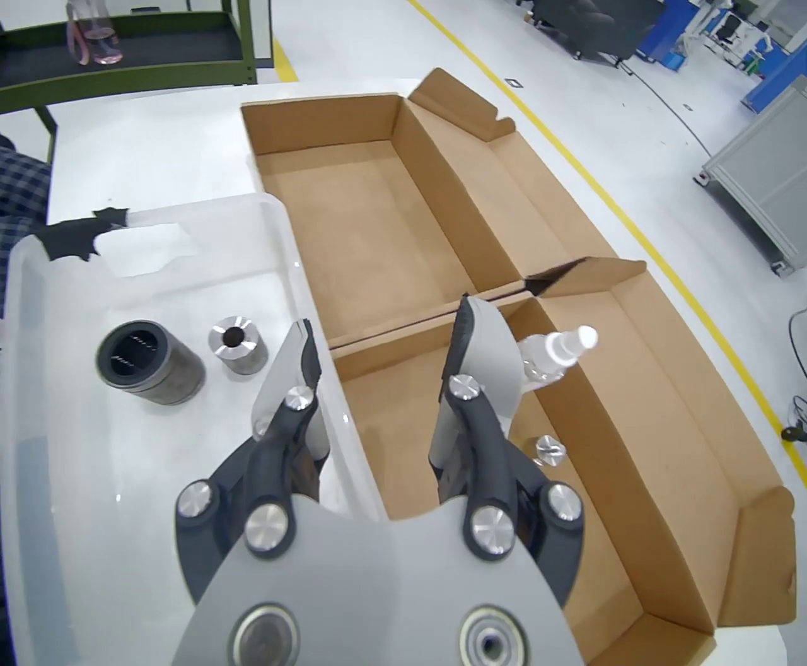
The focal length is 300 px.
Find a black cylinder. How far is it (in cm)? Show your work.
Position in the image: (151, 372)
Endpoints: (139, 396), (164, 328)
Size in pixels = √((164 − 139)² + (396 − 328)²) = 72 px
Actual size ≈ 5.2 cm
Distance from the camera = focal length × actual size / size in pixels = 300 × 5.2 / 72 = 21.7 cm
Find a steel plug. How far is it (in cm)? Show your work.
Position in the image: (239, 345)
Endpoints: (221, 320), (256, 372)
Size in pixels = √((256 − 221)² + (372 − 320)²) = 63 px
Actual size ≈ 5.6 cm
Distance from the camera = focal length × actual size / size in pixels = 300 × 5.6 / 63 = 26.7 cm
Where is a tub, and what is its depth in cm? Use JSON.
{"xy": [288, 233], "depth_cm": 24.6}
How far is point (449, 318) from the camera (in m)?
0.270
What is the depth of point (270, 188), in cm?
38.2
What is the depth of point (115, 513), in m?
0.226
